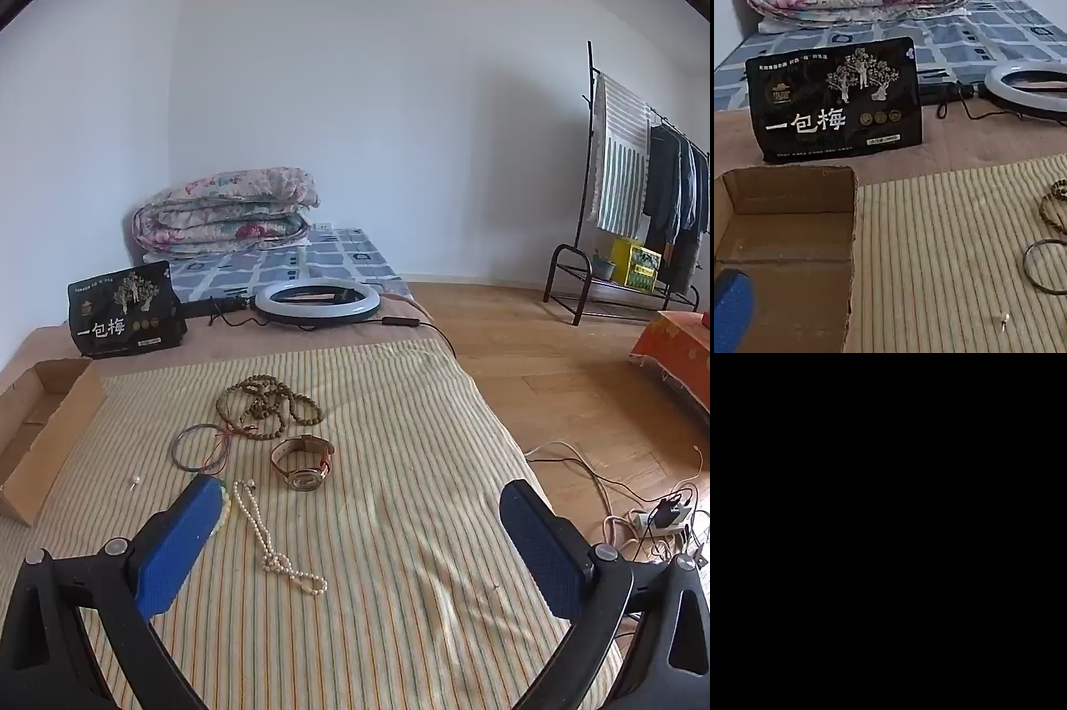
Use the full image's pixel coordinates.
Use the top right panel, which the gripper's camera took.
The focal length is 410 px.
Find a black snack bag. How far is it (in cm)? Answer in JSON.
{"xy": [833, 103], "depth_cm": 54.9}
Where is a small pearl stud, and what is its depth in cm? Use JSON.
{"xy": [1003, 320], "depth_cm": 33.1}
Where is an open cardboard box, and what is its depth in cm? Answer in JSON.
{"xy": [783, 264], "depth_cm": 38.9}
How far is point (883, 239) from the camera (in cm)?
42.7
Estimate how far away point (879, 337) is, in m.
0.32
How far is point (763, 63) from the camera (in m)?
0.52
